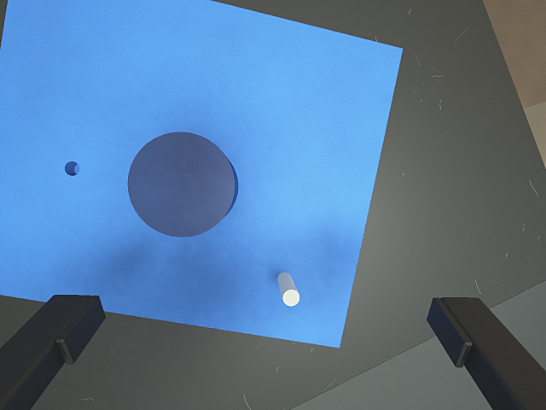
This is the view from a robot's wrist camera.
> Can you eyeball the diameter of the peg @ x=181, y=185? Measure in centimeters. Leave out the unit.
4.5
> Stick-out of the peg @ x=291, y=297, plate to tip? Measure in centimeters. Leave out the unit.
2.8
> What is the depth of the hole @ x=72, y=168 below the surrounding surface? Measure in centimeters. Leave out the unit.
0.8
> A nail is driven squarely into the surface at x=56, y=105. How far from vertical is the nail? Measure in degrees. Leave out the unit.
0
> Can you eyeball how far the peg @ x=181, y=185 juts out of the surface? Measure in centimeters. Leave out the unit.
3.5
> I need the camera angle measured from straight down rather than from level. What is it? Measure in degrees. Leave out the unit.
5
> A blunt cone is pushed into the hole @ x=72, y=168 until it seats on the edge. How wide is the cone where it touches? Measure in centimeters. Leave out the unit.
0.8
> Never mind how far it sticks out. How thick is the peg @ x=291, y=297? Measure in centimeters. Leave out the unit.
0.8
